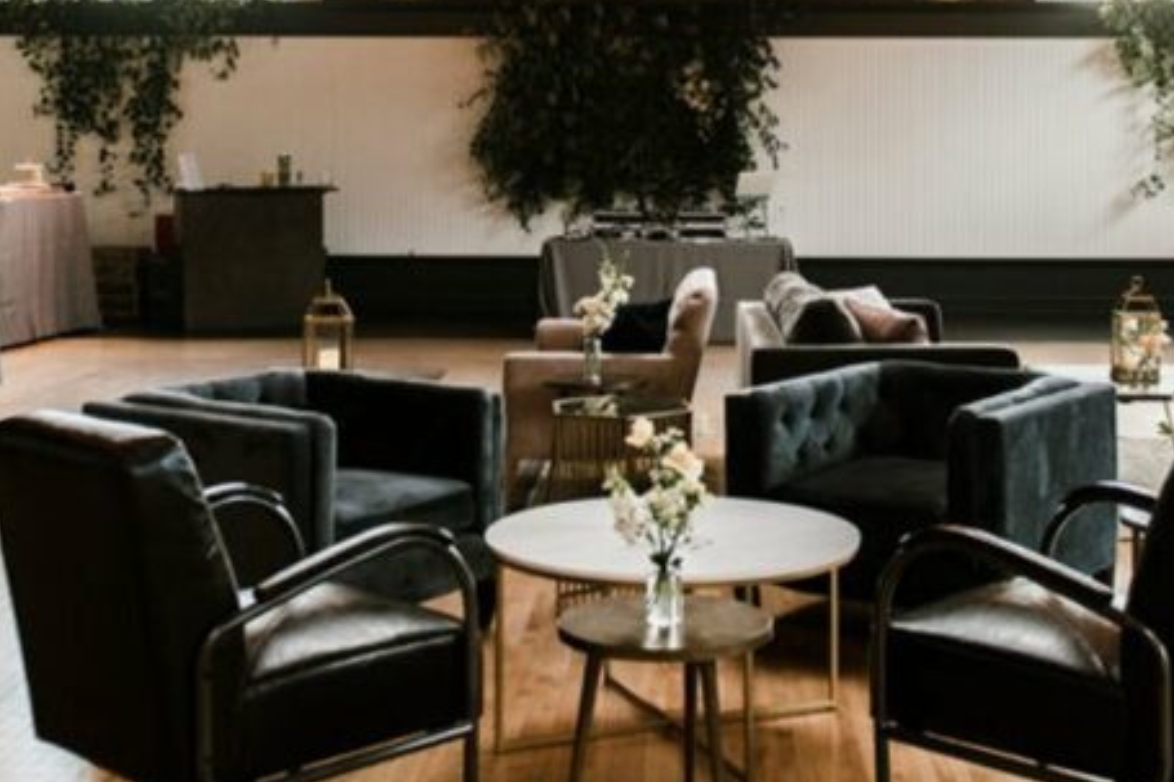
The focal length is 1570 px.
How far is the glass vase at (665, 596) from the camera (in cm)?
301.6
